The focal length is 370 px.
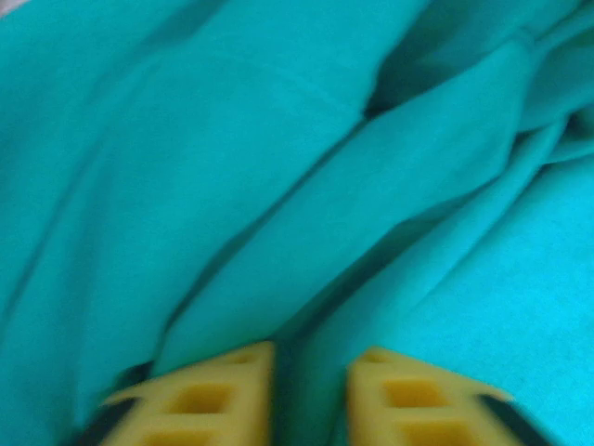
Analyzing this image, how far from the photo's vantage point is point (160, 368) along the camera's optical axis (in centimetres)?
7.0

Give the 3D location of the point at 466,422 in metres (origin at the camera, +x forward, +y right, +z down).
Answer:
(0.057, 0.026, 0.031)

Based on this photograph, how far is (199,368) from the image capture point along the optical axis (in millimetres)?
75

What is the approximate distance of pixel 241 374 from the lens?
0.071 metres

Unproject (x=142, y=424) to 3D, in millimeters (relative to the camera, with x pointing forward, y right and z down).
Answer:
(57, -25, 32)

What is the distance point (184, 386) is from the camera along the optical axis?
0.069 m

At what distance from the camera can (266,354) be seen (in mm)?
82

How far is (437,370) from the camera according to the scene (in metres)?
0.072

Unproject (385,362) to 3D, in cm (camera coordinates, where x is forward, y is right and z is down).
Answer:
(7.6, 1.8, 2.9)

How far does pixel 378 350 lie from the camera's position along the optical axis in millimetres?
81

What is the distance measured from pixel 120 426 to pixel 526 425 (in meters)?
0.062

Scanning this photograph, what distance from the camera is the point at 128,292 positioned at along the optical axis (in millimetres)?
65

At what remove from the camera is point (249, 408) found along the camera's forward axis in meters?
0.062
